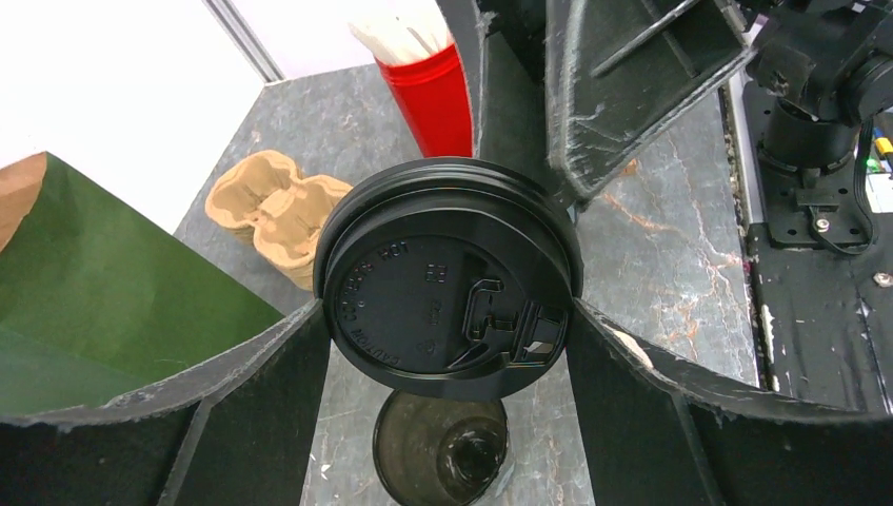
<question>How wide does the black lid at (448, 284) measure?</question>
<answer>7.8 centimeters</answer>
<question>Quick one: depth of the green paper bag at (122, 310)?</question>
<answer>Maybe 27.3 centimeters.</answer>
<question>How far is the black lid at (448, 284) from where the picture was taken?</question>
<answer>Approximately 13.7 centimeters.</answer>
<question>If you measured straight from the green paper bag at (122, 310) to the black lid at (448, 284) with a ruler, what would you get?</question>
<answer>Roughly 24.3 centimeters in a straight line.</answer>
